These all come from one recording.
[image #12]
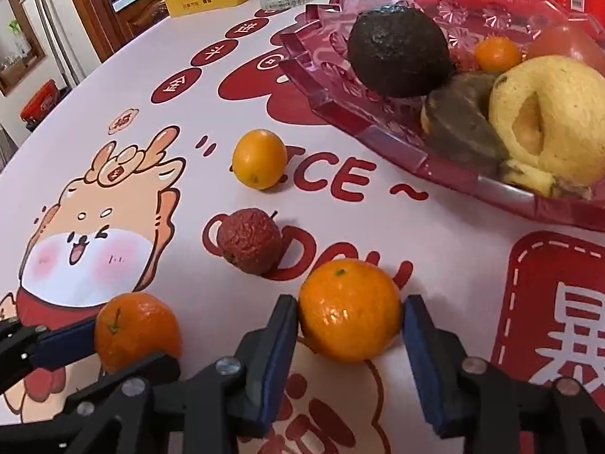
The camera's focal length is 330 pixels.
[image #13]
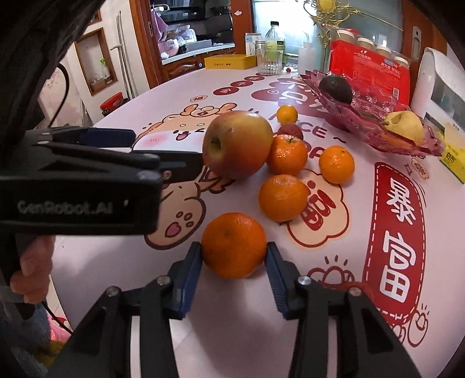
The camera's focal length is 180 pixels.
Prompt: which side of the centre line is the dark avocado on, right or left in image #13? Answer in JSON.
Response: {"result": "right"}

